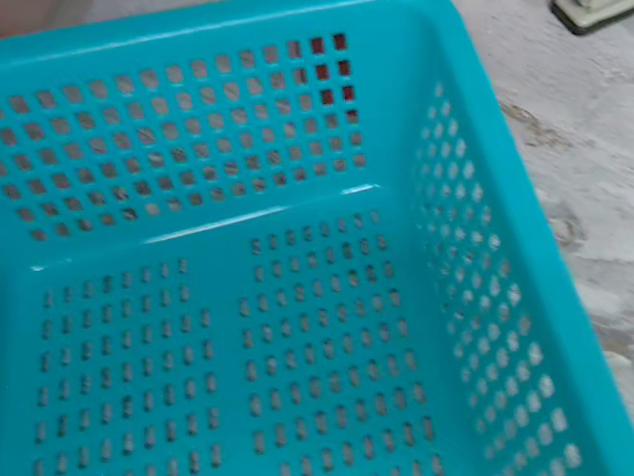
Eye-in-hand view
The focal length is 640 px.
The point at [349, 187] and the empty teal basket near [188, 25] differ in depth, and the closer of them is the empty teal basket near [188, 25].
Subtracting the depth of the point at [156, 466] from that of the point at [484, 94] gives -2.3 in.
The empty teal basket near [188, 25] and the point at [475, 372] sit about 7.1 in from each other.
